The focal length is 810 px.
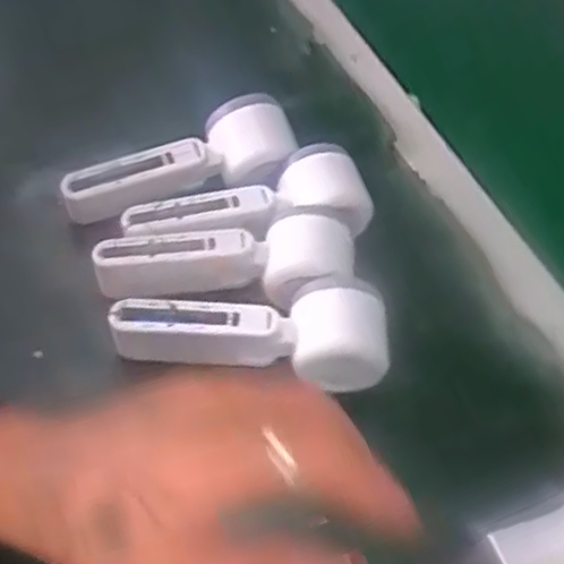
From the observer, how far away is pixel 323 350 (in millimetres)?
469

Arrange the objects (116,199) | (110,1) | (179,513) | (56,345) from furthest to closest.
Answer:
1. (110,1)
2. (56,345)
3. (116,199)
4. (179,513)

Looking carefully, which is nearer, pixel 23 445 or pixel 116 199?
pixel 23 445

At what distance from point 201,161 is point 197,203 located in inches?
1.38

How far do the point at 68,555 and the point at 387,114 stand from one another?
1.431ft

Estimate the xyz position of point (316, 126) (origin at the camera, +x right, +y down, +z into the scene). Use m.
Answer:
(0.028, -0.127, 0.660)

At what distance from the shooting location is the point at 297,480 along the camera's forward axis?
30.6 cm

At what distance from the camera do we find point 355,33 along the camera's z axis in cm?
64.5

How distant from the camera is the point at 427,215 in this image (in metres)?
0.591

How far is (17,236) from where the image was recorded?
564 mm

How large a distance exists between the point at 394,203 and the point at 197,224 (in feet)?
0.551

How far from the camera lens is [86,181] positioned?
0.522m

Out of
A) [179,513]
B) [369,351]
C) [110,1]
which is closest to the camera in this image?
[179,513]

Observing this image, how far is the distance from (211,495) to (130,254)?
22.8cm

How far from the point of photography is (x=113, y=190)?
0.529 metres

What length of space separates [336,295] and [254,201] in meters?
0.092

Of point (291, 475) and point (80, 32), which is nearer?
point (291, 475)

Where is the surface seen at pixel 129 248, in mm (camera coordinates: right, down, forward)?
(-95, -21, 498)

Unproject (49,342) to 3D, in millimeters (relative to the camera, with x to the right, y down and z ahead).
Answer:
(-178, 46, 607)

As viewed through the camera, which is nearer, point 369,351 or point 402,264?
point 369,351

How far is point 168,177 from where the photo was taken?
53.6 centimetres

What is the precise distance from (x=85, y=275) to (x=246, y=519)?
0.316m

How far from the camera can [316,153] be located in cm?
54.0
